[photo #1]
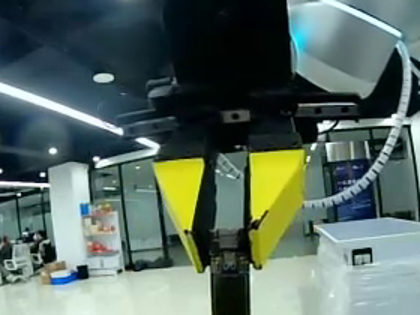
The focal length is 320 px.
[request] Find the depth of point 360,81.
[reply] 30 centimeters
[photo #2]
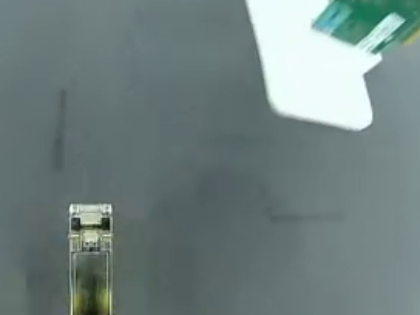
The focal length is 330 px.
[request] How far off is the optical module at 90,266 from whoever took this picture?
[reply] 10 centimeters
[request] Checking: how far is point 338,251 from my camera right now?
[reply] 17 centimeters
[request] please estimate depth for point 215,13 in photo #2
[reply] 19 centimeters
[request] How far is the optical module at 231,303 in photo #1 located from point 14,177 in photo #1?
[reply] 707 centimeters
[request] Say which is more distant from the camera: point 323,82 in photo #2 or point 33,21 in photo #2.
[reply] Point 323,82 in photo #2
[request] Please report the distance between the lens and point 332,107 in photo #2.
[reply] 19 centimeters
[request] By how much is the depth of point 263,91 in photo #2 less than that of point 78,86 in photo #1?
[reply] 333 centimeters
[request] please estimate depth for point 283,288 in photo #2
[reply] 15 centimeters
